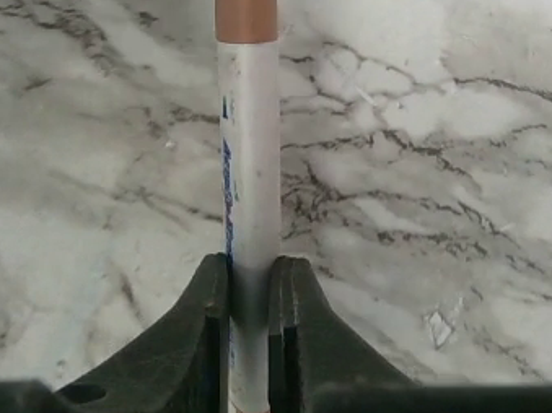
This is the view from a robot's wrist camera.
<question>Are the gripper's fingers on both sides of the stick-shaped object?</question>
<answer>Yes, there is a dark finger on each side of it.</answer>
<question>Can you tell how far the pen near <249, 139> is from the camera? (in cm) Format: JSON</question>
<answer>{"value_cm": 13.1}</answer>
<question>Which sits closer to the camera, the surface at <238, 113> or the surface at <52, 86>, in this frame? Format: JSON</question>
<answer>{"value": "surface at <238, 113>"}</answer>
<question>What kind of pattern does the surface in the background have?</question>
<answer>Grey marble-like veining</answer>
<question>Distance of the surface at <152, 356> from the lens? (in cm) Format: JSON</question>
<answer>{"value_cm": 8.8}</answer>
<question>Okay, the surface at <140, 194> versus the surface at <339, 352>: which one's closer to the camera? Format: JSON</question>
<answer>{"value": "surface at <339, 352>"}</answer>
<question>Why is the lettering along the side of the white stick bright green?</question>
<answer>It's actually blue</answer>
